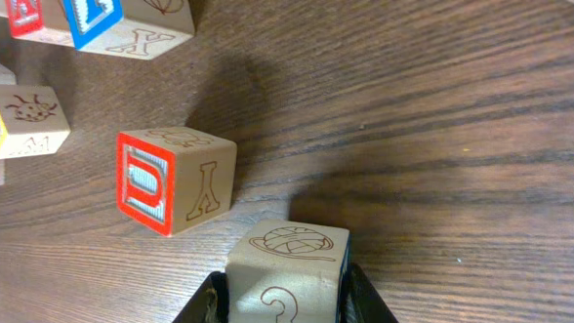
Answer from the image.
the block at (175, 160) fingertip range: 49 mm.
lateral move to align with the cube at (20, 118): Left: 135 mm.
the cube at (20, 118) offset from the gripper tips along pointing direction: 92 mm.
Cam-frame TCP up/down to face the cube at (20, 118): Up.
